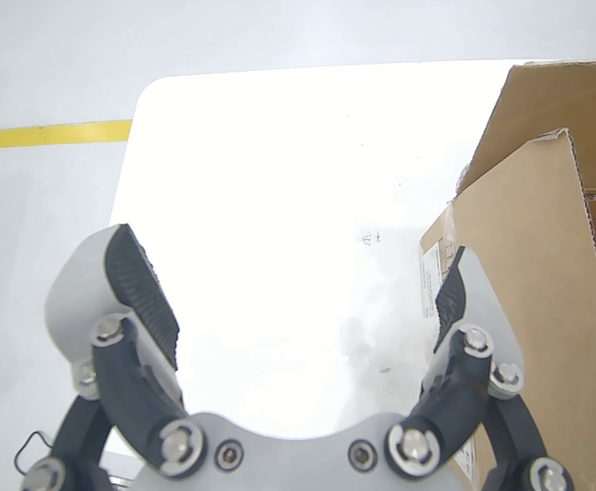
> Camera-to-surface at (258, 220) range? Report lengths in m. Just the number.
0.46
> Estimate how far from the lens the surface at (318, 4) is. Report lengths in m. Just the number.
1.28
> please estimate depth for the surface at (374, 56)
Report lengths in m. Just the number.
1.19
> Need the closer of the surface at (25, 459) and the surface at (97, 87) to the camera.
surface at (25, 459)
